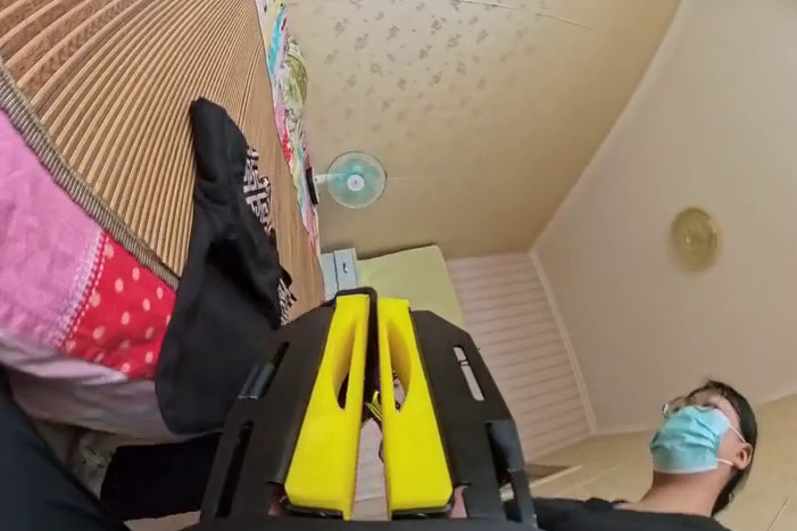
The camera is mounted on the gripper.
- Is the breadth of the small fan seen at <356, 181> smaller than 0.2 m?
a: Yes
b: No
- b
